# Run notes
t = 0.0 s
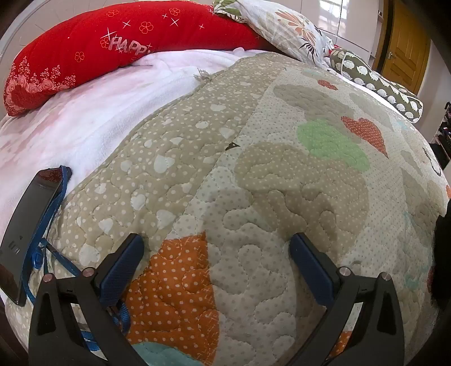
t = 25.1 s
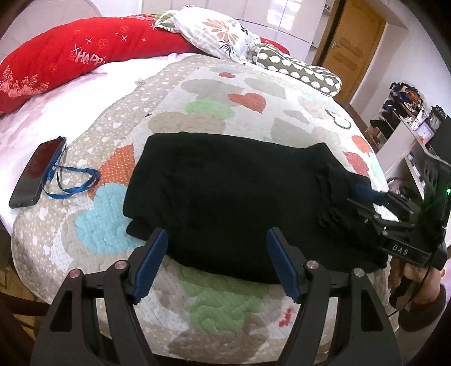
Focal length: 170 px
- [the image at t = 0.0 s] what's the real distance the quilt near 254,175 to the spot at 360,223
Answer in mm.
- ~97 mm
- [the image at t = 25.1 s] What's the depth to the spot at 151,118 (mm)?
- Roughly 264 mm from the viewpoint.
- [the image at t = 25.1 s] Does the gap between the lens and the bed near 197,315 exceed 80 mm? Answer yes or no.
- Yes
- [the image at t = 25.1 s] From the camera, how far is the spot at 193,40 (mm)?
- Maybe 480 mm.
